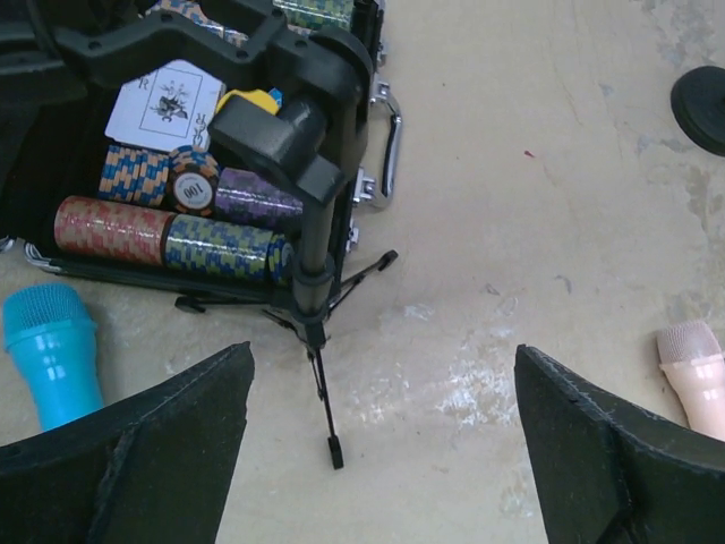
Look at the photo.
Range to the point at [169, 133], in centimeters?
38.7

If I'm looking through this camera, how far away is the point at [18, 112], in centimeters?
35.4

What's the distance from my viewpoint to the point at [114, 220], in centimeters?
34.1

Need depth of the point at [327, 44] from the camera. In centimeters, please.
10.4

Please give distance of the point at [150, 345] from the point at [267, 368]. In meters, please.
0.084

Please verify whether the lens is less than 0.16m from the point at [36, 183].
no

